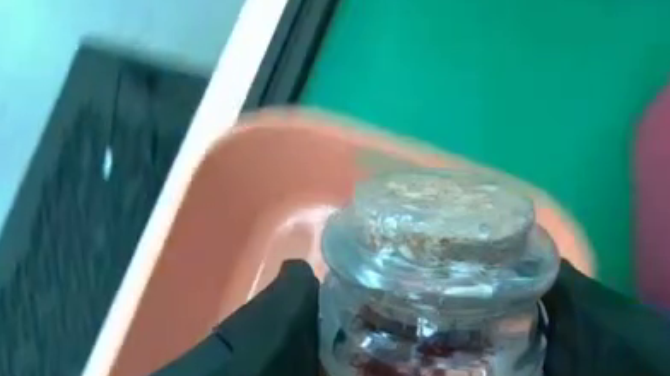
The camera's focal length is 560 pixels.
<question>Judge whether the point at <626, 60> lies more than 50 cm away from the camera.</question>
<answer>nope</answer>
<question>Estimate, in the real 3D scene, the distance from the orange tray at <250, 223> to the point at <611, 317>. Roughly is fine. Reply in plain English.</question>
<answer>It comes to 21 cm.</answer>
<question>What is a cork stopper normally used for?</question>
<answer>A cork stopper is normally used to seal the opening of a bottle or jar.</answer>
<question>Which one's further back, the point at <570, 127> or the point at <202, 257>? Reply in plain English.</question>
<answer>It would be the point at <570, 127>.</answer>
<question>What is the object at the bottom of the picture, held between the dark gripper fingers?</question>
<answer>It is a small clear glass jar with a stopper in its top.</answer>
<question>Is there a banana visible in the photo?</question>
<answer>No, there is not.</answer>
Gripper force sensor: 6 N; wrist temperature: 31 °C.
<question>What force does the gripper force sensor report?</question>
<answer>The gripper force sensor reports a force of 6 N.</answer>
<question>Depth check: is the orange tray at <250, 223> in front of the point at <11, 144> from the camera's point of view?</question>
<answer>yep</answer>
